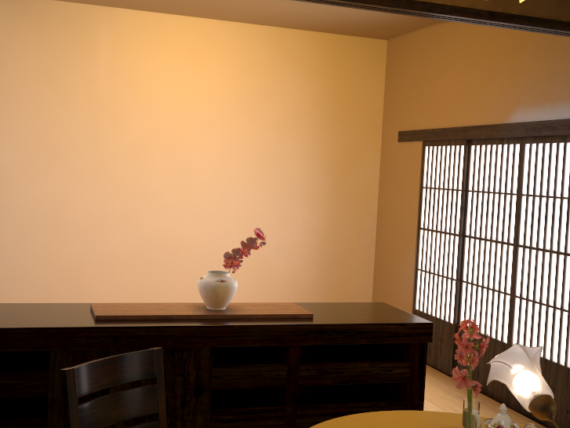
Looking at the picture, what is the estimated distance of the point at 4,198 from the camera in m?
6.03

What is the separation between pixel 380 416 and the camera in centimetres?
282

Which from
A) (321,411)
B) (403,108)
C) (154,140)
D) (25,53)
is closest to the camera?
(321,411)

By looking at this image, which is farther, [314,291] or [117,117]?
[314,291]

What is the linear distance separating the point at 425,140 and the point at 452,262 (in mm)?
1181

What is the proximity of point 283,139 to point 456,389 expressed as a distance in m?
2.82

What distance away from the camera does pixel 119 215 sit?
639cm

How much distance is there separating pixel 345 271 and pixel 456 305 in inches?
59.2

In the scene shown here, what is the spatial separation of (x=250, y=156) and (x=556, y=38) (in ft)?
9.78

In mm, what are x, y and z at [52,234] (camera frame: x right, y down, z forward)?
(-2100, 186, 6194)

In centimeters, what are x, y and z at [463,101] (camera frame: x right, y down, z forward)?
(150, -95, 592)

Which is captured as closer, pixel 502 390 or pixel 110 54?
pixel 502 390

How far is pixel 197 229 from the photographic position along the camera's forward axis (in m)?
6.66

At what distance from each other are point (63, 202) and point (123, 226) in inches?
23.1

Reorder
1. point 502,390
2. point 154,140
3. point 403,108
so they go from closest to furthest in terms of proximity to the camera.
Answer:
1. point 502,390
2. point 154,140
3. point 403,108

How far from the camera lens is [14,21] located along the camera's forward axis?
594 centimetres

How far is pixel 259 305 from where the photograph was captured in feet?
11.1

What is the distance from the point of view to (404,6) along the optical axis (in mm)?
3293

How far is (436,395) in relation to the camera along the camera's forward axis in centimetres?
547

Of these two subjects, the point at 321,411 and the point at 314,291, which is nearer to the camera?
the point at 321,411

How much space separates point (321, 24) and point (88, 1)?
2169 millimetres

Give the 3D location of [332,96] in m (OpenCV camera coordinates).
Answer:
(0.48, -1.18, 7.04)

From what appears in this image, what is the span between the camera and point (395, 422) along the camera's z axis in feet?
9.09
